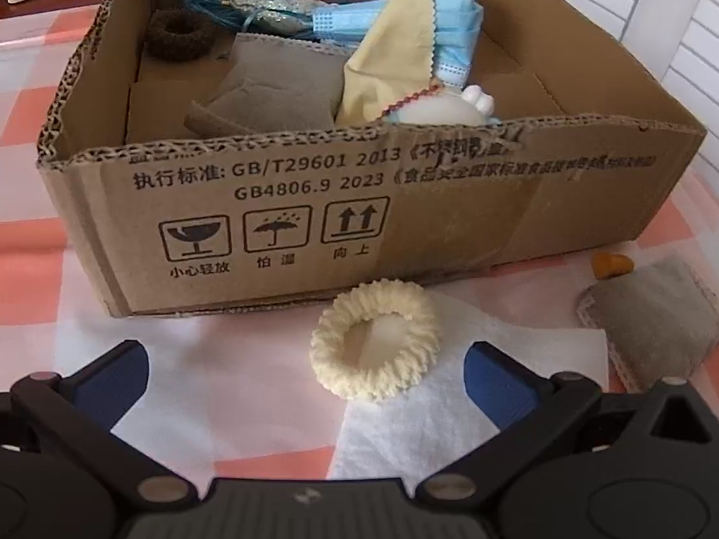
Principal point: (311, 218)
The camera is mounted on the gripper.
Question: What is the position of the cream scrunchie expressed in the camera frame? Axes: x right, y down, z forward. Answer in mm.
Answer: (23, 24, 159)

